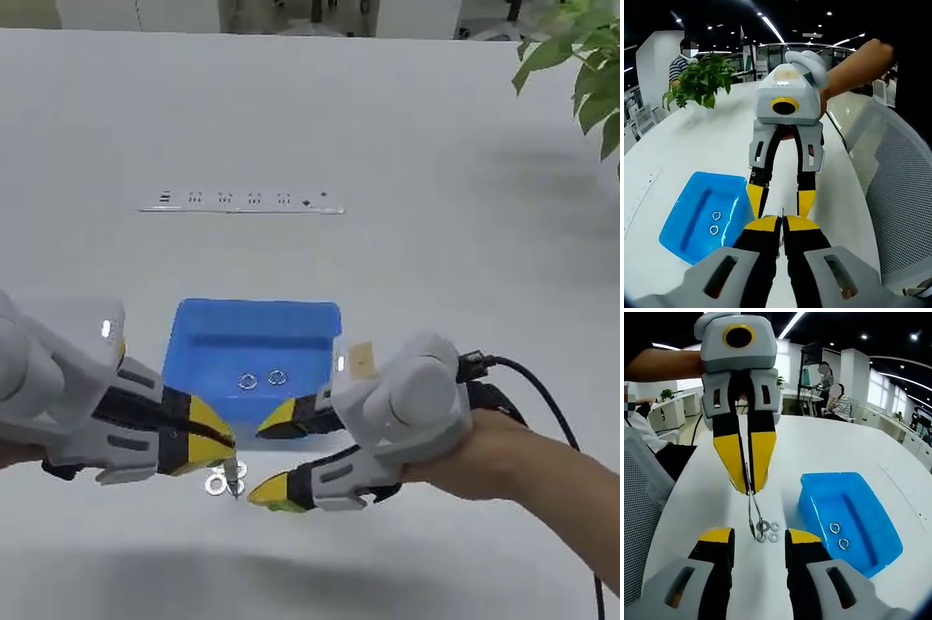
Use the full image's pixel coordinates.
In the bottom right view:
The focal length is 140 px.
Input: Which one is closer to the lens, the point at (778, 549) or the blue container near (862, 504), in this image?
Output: point at (778, 549)
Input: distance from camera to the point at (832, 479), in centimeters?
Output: 21.6
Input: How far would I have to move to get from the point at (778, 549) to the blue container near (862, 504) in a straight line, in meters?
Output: 0.159
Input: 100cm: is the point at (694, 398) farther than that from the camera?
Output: Yep
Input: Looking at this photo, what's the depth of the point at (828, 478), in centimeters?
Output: 21.3
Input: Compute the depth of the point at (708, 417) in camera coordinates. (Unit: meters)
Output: 0.100
